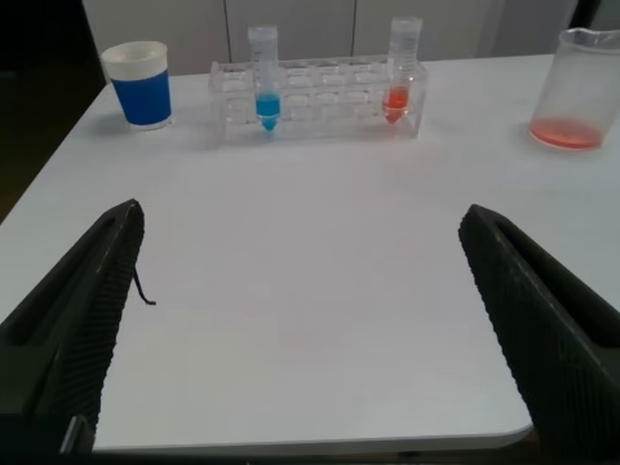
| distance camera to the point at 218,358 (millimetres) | 277 |
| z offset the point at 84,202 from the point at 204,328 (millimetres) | 108 |
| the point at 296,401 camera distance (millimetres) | 258 |
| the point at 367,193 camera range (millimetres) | 418 |
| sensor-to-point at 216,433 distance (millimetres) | 241 |
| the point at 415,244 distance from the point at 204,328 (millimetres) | 187 |
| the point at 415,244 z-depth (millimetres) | 364 |
